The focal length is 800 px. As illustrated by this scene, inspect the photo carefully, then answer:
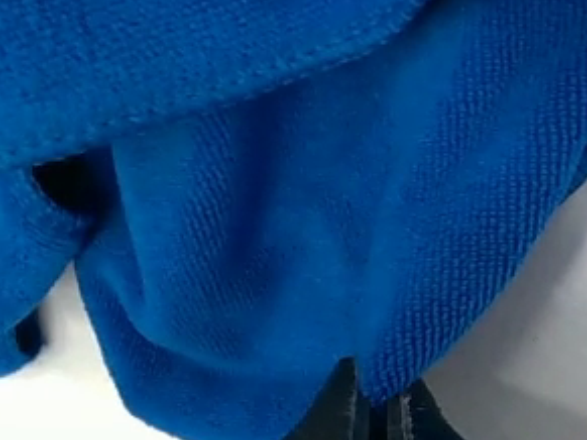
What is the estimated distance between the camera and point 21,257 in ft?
0.569

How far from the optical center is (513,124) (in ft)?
0.383

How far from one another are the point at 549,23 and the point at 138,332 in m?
0.110

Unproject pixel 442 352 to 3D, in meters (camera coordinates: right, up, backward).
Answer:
(0.024, -0.021, -0.123)

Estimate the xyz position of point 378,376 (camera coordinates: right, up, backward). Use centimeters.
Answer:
(1.3, -2.5, -12.3)

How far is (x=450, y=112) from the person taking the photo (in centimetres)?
12.3

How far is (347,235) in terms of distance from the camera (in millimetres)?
144

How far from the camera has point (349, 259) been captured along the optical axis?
145mm

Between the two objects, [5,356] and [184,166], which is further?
[5,356]

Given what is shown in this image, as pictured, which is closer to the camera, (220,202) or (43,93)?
(43,93)

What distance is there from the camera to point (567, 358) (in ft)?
0.417

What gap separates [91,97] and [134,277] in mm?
55

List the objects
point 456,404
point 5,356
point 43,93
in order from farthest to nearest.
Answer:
point 5,356 → point 456,404 → point 43,93

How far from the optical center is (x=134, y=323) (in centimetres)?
17.9

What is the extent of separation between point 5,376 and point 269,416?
116 mm

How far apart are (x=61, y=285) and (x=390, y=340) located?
0.120m

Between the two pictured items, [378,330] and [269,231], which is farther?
[269,231]

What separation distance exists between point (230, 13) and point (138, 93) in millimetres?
18

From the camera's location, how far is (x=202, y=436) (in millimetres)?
173

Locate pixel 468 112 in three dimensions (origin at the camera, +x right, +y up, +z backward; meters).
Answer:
(0.027, 0.016, -0.121)

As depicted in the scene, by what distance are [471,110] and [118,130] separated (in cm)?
5.3

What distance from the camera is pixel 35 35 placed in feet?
0.390

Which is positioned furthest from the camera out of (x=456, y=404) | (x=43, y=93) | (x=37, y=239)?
(x=37, y=239)
